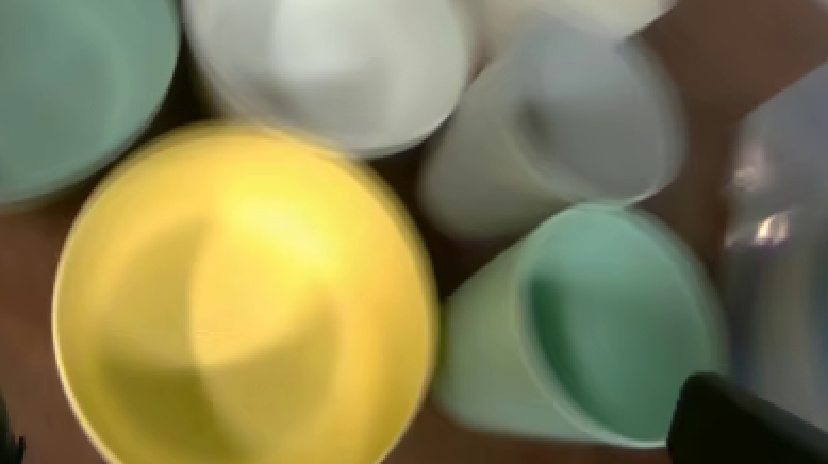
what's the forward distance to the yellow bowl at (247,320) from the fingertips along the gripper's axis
~13.3 cm

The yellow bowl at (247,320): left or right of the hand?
Left

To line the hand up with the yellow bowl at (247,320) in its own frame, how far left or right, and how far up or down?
Left by 3.8 cm; down by 9.0 cm

